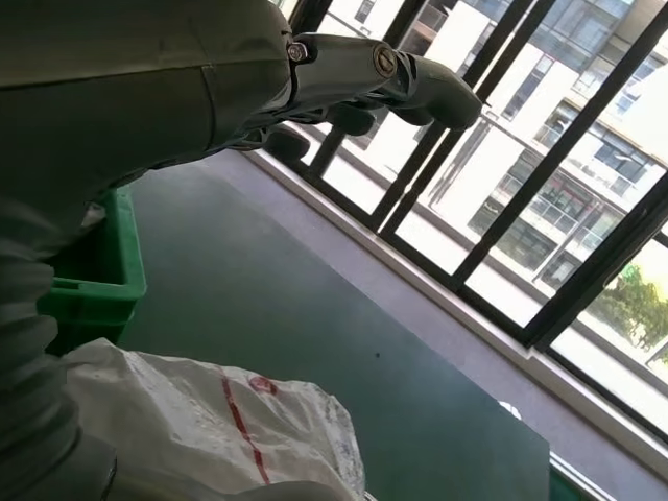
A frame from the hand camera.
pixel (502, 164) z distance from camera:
1.98 m
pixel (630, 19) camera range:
1.68 m
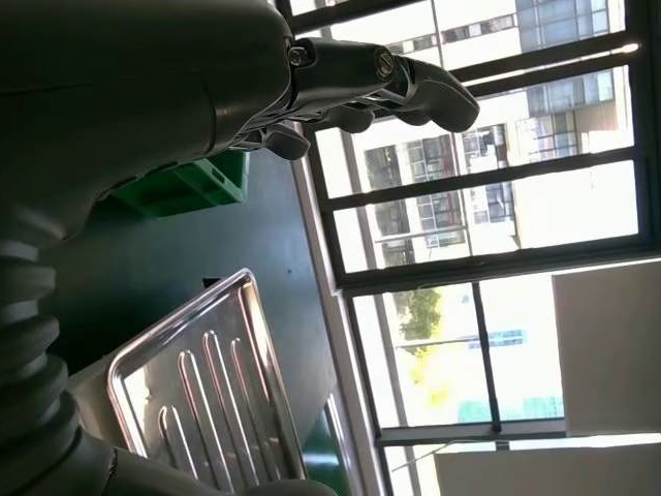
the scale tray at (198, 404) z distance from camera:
0.41 m
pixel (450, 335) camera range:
2.47 m
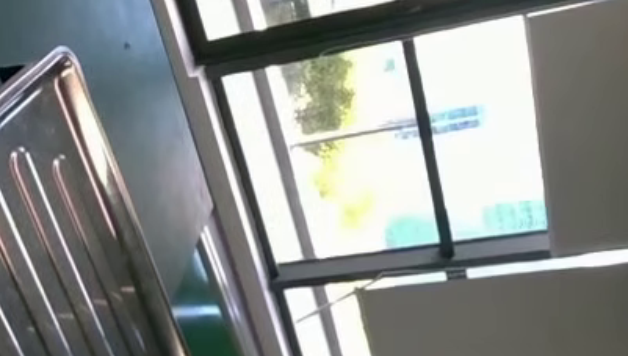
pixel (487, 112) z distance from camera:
2.52 m
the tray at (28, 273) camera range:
0.40 m
